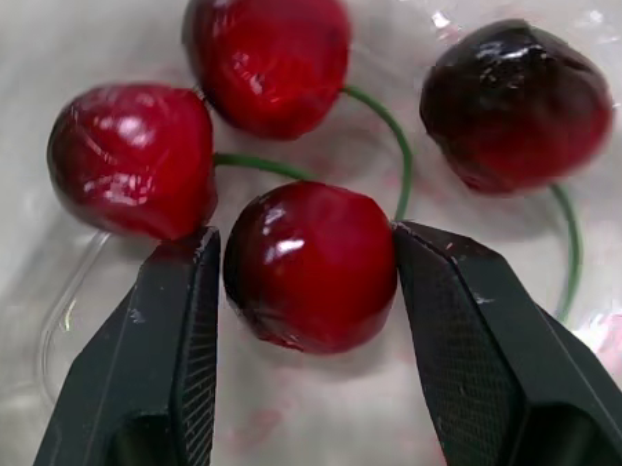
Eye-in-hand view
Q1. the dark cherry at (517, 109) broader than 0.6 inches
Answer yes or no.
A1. Yes

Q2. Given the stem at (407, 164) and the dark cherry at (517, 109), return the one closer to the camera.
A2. The dark cherry

